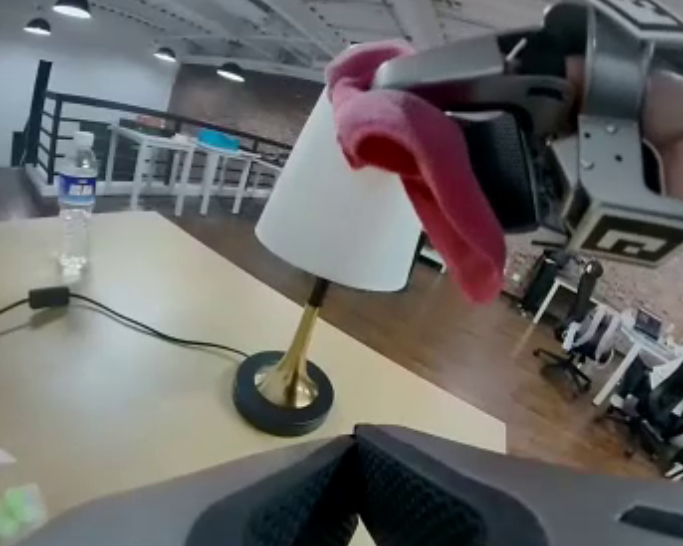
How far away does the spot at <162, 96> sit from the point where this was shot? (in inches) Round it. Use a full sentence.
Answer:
From the lens, the spot at <162, 96> is about 183 inches away.
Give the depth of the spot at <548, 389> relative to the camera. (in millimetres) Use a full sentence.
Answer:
The depth of the spot at <548, 389> is 2294 millimetres.
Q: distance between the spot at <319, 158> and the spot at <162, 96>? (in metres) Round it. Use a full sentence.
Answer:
Between the spot at <319, 158> and the spot at <162, 96>, the distance is 6.36 metres.
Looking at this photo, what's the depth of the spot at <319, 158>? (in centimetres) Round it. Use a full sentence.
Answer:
The camera sees the spot at <319, 158> at a depth of 22 centimetres.
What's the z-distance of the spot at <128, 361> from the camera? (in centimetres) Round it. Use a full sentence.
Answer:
From the viewpoint of this photo, the spot at <128, 361> is 32 centimetres away.
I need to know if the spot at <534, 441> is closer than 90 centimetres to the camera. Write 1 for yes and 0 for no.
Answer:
0
